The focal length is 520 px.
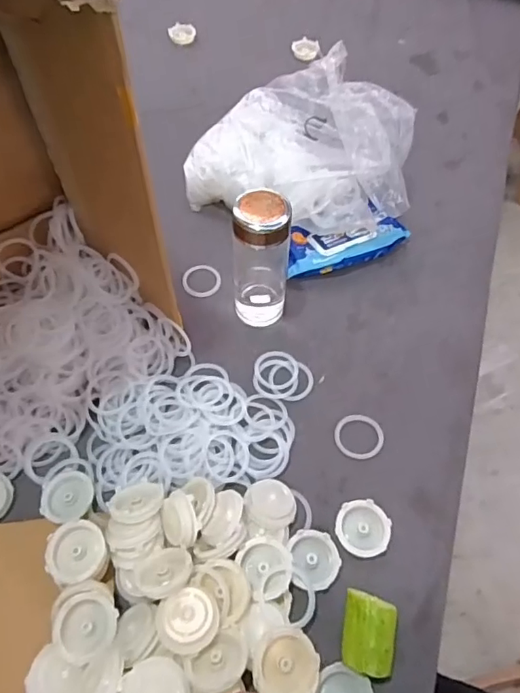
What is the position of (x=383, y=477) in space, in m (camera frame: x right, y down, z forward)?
(0.147, 0.155, 0.627)

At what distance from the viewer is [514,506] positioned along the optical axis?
4.277ft

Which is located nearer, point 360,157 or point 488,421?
point 360,157

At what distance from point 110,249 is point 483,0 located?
1187mm

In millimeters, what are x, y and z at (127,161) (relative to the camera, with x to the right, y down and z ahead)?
(-117, -164, 453)

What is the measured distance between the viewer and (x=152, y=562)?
21.12 inches

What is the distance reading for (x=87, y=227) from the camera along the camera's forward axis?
62.9 centimetres

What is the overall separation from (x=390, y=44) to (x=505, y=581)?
49.47 inches

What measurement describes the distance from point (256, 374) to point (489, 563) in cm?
91.2

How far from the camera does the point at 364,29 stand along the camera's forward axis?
118.2cm

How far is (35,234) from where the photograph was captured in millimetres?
627

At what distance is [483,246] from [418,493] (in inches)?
16.02

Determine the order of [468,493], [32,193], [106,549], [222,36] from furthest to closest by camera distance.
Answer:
[468,493]
[222,36]
[32,193]
[106,549]

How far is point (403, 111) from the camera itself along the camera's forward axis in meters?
0.731

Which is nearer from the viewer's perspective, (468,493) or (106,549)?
(106,549)

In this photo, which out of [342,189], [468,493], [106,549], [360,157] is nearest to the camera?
[106,549]

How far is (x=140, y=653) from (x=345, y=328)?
1.508 ft

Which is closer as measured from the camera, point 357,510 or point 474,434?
point 357,510

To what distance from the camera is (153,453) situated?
2.029 ft

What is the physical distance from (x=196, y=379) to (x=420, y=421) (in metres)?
0.289

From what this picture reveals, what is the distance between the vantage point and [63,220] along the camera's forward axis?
61.3 centimetres

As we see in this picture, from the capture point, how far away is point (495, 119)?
101.5cm

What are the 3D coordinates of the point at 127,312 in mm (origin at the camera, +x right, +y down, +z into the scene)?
(-170, -44, 661)
